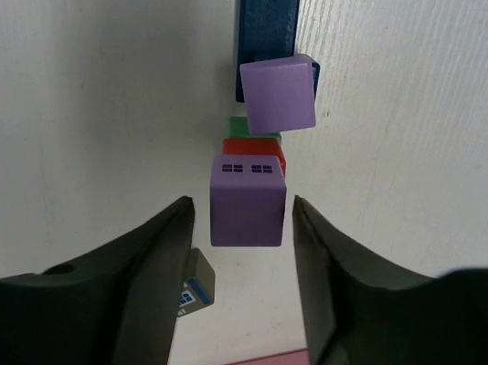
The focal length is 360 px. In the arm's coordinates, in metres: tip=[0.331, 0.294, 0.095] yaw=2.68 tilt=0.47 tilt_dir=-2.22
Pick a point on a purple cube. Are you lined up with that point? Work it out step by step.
Purple cube: at (249, 185)
Going straight down, the gripper lands at: (242, 203)
Offset right in the picture ≈ 0.002 m
Offset up in the picture ≈ 0.012 m
Picture right, in the arm's axes = (cos(yaw), sin(yaw)) = (cos(2.68), sin(2.68)) = (-0.895, 0.445)
Picture up, in the arm's axes = (-sin(yaw), cos(yaw)) = (-0.445, -0.895)
Move = offset right × picture right + offset up × picture up = 0.002 × (-0.895, 0.445) + 0.012 × (-0.445, -0.895) = (-0.007, -0.010) m
Target = tip + move = (0.331, 0.294) + (-0.007, -0.010) = (0.324, 0.284) m
Distance to move = √((-0.007)² + (-0.010)²) = 0.012 m
Lined up (within 0.02 m)? 0.012 < 0.02, so yes
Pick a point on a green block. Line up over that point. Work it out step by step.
Green block: at (238, 122)
Going straight down, the gripper lands at: (242, 203)
Offset right in the picture ≈ 0.000 m
Offset up in the picture ≈ 0.013 m
Picture right, in the arm's axes = (cos(yaw), sin(yaw)) = (cos(2.68), sin(2.68)) = (-0.895, 0.445)
Picture up, in the arm's axes = (-sin(yaw), cos(yaw)) = (-0.445, -0.895)
Move = offset right × picture right + offset up × picture up = 0.000 × (-0.895, 0.445) + 0.013 × (-0.445, -0.895) = (-0.006, -0.012) m
Target = tip + move = (0.331, 0.294) + (-0.006, -0.012) = (0.325, 0.282) m
Distance to move = √((-0.006)² + (-0.012)²) = 0.013 m
Already lined up (within 0.02 m)? 0.013 < 0.02, so yes
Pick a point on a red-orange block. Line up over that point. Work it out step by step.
Red-orange block: at (234, 145)
Going straight down, the gripper lands at: (242, 203)
Offset right in the picture ≈ -0.003 m
Offset up in the picture ≈ 0.012 m
Picture right, in the arm's axes = (cos(yaw), sin(yaw)) = (cos(2.68), sin(2.68)) = (-0.895, 0.445)
Picture up, in the arm's axes = (-sin(yaw), cos(yaw)) = (-0.445, -0.895)
Move = offset right × picture right + offset up × picture up = -0.003 × (-0.895, 0.445) + 0.012 × (-0.445, -0.895) = (-0.003, -0.012) m
Target = tip + move = (0.331, 0.294) + (-0.003, -0.012) = (0.328, 0.282) m
Distance to move = √((-0.003)² + (-0.012)²) = 0.012 m
Already lined up (within 0.02 m)? 0.012 < 0.02, so yes
